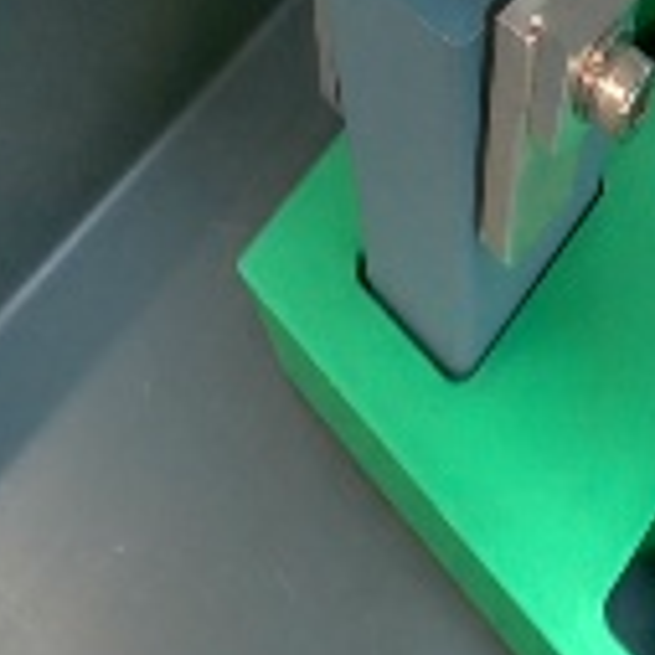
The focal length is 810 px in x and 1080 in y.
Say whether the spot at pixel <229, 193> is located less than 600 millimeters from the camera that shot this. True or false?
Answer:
true
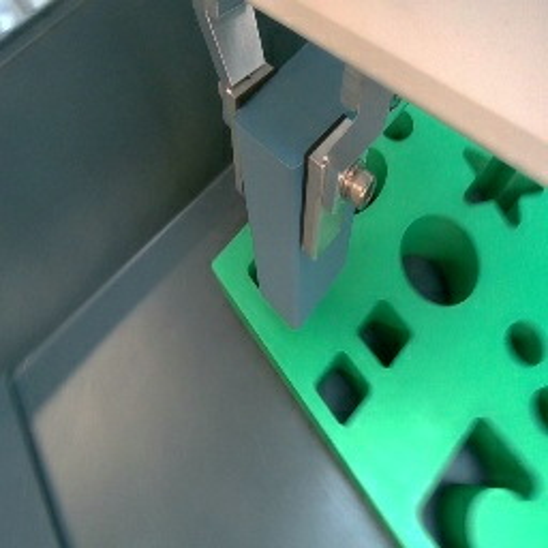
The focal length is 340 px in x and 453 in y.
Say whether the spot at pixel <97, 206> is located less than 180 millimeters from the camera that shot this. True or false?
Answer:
false
